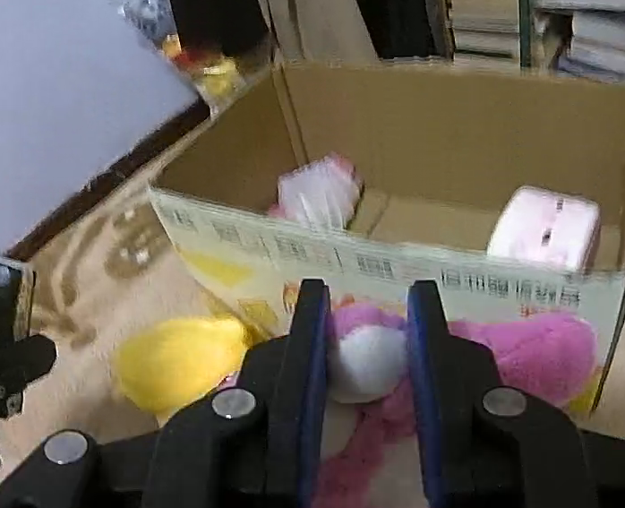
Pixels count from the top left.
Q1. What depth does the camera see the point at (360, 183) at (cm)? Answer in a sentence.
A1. It's about 40.4 centimeters away.

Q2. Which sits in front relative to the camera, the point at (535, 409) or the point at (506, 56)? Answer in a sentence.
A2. It looks like the point at (535, 409) is nearer.

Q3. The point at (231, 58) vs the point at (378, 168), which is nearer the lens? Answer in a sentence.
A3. It's the point at (378, 168).

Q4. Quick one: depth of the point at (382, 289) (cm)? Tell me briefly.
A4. 24.4 centimeters or so.

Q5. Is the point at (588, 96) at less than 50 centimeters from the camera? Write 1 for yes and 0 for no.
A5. 1

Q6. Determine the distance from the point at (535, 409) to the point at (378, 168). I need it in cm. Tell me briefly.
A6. Looks like 32.6 centimeters.

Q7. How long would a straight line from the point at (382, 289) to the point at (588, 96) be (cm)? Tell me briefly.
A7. Around 16.0 centimeters.

